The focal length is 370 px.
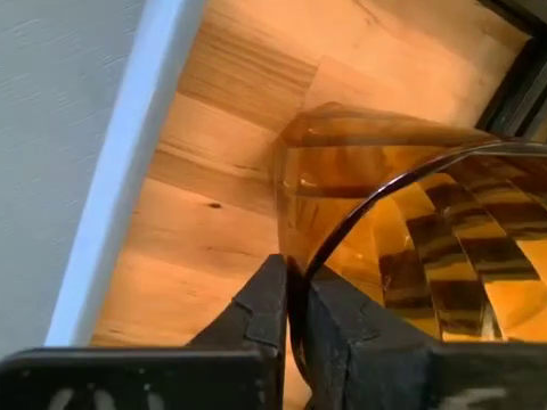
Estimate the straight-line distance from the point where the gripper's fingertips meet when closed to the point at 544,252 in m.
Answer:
0.084

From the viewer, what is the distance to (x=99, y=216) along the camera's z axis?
0.159 m

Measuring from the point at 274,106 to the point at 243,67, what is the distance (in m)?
0.023

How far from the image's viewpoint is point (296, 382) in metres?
0.264

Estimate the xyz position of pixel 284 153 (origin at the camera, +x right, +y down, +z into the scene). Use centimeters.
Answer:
(0.5, -2.3, 16.7)

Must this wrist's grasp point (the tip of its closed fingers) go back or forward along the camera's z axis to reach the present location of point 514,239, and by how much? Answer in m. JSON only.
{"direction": "forward", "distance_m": 0.020}

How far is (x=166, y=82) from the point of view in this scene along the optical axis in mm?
142

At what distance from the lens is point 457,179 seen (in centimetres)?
14.5

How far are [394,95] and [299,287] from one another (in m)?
0.139

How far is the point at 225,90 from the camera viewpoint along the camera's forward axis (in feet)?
0.557

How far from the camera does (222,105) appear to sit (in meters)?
0.173

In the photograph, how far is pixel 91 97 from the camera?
0.509 ft

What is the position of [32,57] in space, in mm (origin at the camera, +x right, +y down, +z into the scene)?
(-97, -60, 144)

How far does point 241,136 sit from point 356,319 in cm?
13.0

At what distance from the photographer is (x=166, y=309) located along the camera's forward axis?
0.695 ft

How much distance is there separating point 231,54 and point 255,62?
0.011 m

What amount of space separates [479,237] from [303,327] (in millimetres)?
82

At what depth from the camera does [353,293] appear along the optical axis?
0.079 metres

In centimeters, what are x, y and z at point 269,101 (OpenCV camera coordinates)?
(-0.2, -4.9, 17.8)

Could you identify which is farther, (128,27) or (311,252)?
(128,27)

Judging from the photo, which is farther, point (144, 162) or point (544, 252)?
point (144, 162)

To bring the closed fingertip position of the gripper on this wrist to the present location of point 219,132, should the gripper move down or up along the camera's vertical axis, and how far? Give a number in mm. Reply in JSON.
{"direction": "up", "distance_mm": 54}

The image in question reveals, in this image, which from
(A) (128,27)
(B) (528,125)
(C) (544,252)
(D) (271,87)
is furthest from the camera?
(B) (528,125)

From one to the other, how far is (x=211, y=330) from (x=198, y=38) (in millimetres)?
135

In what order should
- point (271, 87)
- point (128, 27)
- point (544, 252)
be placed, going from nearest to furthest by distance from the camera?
point (544, 252) → point (128, 27) → point (271, 87)

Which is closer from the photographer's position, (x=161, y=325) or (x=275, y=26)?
(x=275, y=26)

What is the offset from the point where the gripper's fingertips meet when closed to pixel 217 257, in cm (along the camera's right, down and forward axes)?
(-3.8, 1.1, 9.7)
